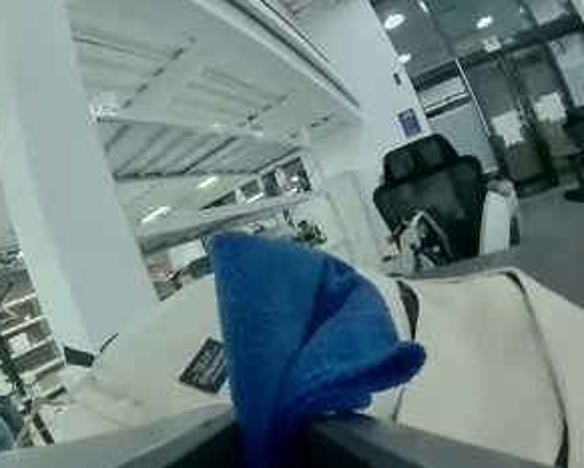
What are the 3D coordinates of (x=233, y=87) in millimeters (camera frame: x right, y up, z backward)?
(-625, 1637, -3171)

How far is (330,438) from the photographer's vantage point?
0.071 meters

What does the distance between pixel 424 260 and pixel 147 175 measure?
155.1cm

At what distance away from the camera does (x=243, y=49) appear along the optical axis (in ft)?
7.095

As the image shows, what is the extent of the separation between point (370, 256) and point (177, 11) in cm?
487.4

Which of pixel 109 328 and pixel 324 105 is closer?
pixel 109 328

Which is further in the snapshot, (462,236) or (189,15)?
(189,15)

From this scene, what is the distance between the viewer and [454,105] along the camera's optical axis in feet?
16.208

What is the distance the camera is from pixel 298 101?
4.271 meters

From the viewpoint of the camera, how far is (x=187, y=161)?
178.5 centimetres

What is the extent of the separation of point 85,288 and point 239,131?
1.245 meters

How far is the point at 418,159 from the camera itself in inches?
54.08

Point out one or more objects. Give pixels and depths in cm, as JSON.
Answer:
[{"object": "blue cloth", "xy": [296, 324], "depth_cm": 9.3}, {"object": "cream backpack", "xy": [526, 344], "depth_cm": 18.9}]

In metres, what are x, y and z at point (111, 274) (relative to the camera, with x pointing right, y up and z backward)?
(-0.440, -0.094, -0.660)

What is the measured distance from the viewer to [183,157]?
1682 millimetres

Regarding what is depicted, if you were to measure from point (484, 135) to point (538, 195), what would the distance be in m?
1.384

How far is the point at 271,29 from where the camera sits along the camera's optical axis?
2.459 meters

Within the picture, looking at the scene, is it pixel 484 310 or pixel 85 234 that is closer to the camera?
pixel 484 310
